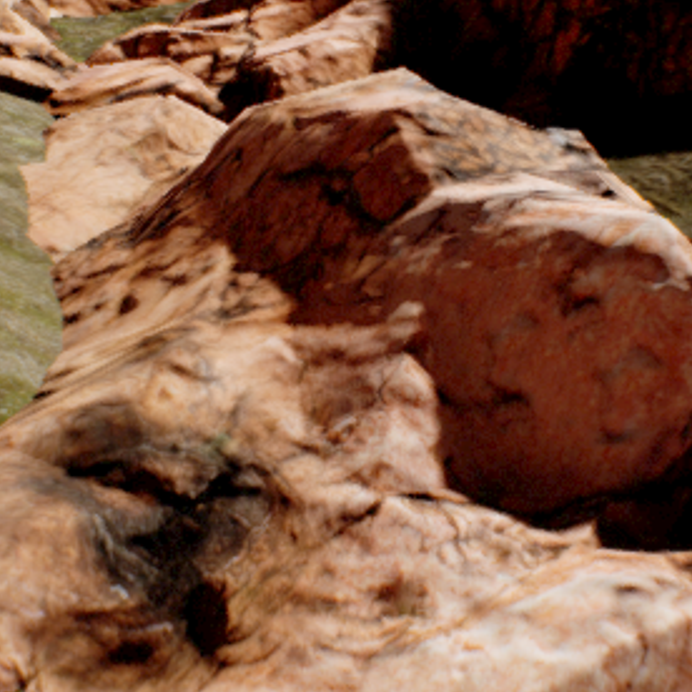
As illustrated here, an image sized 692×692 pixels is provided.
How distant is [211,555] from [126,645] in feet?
3.68

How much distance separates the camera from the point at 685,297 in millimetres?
8705

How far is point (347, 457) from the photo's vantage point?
9.48 meters

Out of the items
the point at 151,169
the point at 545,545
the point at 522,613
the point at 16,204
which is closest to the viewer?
the point at 522,613

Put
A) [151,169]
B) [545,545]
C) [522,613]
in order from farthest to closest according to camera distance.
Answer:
[151,169] → [545,545] → [522,613]

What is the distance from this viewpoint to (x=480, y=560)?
825cm

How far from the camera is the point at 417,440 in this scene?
9.40 m

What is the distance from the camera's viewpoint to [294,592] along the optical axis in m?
8.54

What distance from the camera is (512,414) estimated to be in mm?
9393

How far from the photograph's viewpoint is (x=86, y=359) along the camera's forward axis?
11.7 meters

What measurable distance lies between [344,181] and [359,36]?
1718cm

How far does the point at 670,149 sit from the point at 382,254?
1496 cm

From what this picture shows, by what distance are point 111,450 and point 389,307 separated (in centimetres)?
380

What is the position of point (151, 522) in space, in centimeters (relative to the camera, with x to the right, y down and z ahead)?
(-209, 183, 921)

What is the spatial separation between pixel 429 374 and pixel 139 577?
387 cm

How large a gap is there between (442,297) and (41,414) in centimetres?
511

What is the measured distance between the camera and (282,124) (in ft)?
45.7

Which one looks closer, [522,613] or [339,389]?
[522,613]

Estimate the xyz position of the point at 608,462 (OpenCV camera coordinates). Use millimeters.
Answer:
(2763, 1153, 8707)

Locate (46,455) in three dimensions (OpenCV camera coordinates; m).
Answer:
(-3.40, 1.16, 9.58)

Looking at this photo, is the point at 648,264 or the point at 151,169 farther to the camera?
the point at 151,169

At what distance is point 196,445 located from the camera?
9.91 m

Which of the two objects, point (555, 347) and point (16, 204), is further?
point (16, 204)
